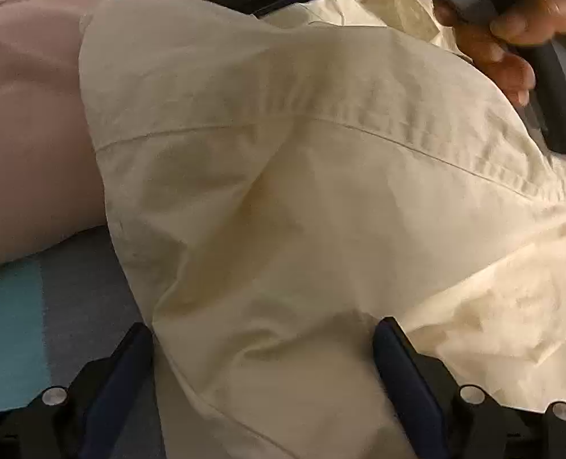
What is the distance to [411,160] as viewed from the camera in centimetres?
10.8

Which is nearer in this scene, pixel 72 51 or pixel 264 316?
pixel 264 316

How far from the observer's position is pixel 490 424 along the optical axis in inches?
2.33

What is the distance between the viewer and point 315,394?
0.092m

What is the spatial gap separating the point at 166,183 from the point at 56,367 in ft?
0.267

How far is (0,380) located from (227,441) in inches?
3.60

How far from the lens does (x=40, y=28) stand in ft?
0.447

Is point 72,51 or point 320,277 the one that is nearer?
point 320,277

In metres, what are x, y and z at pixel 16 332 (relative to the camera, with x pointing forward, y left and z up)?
(0.104, 0.104, -0.041)

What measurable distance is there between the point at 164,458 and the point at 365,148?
0.125 m

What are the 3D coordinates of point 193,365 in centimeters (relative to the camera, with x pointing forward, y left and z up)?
(9.7, 2.6, -4.1)

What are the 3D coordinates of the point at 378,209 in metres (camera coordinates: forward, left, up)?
(0.107, -0.030, 0.006)

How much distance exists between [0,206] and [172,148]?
0.243 feet

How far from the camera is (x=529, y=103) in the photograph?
12.2cm

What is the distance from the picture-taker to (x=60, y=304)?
115 mm

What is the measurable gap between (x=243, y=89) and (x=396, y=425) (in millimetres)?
109

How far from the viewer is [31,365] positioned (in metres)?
0.100

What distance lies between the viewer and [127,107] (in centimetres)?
10.4

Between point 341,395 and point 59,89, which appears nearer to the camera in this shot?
point 341,395

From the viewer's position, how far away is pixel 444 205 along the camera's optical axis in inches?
4.44

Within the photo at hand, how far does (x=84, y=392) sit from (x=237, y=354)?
0.045m
